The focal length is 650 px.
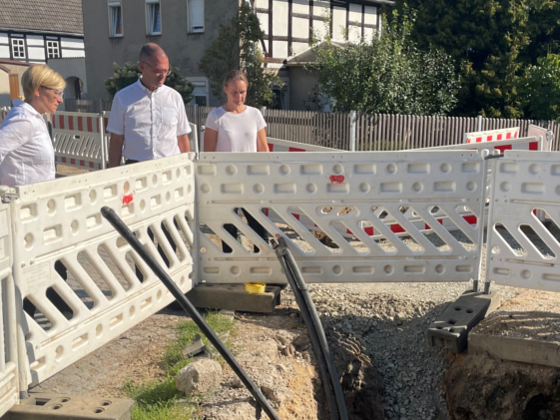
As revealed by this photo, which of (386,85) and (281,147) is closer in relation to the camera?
(281,147)

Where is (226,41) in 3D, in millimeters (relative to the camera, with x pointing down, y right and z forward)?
(-5755, -1826, 22128)

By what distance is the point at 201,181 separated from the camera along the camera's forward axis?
5.36 meters

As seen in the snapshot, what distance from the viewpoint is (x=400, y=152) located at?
530 cm

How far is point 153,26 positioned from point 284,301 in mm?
22881

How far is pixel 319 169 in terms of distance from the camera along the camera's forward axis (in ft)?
17.4

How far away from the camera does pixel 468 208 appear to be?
5.36m

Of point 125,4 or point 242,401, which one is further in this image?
point 125,4

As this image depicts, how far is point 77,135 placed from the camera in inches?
524

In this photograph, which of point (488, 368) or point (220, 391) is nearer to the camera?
point (220, 391)

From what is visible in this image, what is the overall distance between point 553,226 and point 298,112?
8.79 metres

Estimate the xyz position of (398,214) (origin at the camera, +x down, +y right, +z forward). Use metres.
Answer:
(0.04, 0.99, 5.34)

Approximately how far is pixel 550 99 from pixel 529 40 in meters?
3.63

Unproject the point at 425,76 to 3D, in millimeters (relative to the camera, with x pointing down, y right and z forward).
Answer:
(-3978, 4340, 19055)

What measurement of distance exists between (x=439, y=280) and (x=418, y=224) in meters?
2.84

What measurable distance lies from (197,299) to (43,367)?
5.91 ft

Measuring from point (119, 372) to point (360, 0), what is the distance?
2526 cm

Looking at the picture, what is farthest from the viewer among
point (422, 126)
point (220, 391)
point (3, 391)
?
point (422, 126)

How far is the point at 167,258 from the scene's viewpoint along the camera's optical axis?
200 inches

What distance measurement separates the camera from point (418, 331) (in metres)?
5.34

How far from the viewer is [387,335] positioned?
538 centimetres

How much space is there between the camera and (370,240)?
543 centimetres

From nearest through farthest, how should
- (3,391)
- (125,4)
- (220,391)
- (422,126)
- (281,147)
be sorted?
(3,391) < (220,391) < (281,147) < (422,126) < (125,4)
